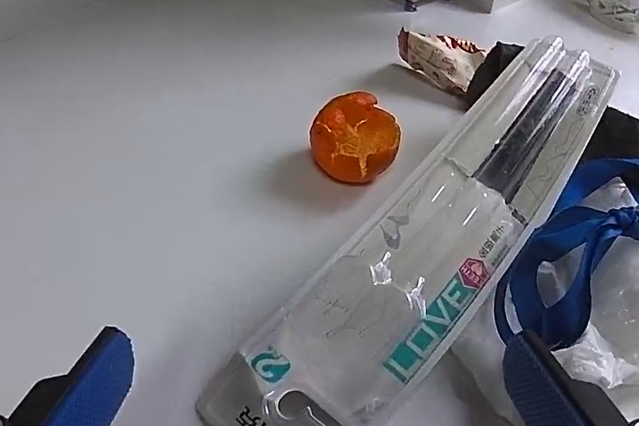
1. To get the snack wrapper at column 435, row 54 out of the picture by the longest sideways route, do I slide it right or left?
left
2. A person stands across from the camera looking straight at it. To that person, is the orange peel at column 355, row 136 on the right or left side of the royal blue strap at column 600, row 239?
right
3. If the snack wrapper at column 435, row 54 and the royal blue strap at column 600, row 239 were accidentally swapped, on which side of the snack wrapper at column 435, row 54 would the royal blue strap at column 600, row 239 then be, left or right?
left
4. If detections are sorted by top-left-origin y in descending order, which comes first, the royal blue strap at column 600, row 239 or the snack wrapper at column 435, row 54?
the royal blue strap
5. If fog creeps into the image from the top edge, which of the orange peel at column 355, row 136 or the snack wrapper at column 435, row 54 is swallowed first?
the snack wrapper
